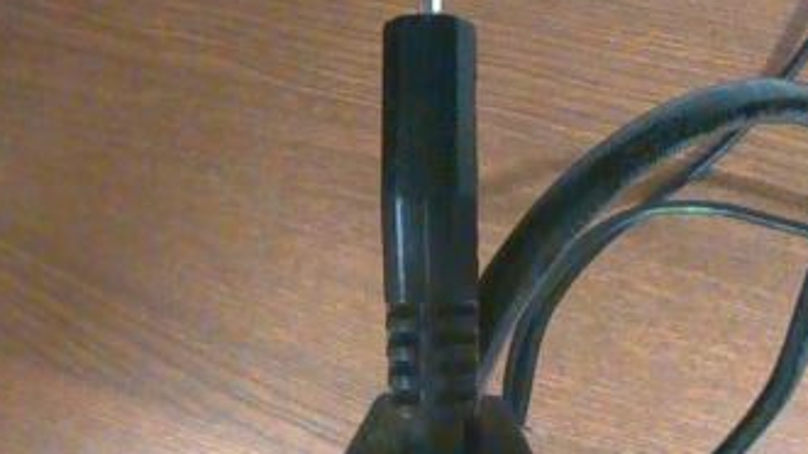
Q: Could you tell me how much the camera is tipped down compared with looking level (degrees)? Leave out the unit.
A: 74
